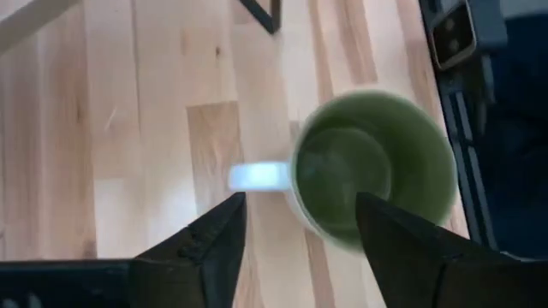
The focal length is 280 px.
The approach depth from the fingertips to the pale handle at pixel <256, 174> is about 4.6 in.
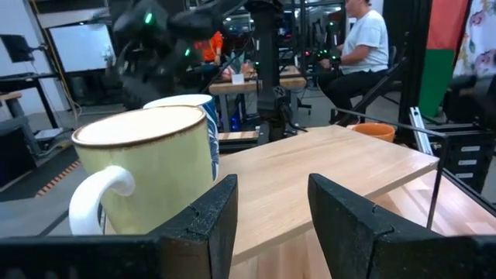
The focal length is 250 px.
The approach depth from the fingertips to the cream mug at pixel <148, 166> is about 1.8 in.
